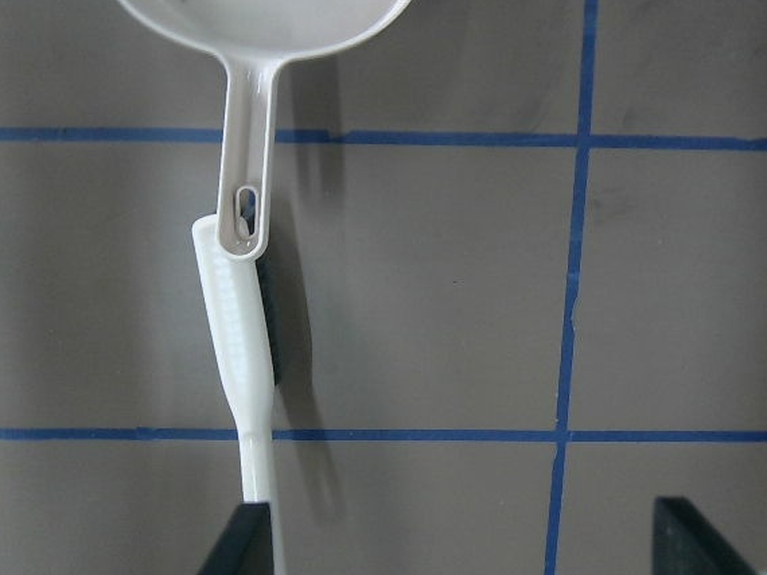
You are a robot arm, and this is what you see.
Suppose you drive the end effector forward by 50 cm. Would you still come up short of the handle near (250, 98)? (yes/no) No
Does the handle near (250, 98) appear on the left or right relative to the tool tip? Left
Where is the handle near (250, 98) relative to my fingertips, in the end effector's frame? 11.4 cm to the left, 15.3 cm up, 24.2 cm forward
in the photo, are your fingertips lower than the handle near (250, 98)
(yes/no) Yes
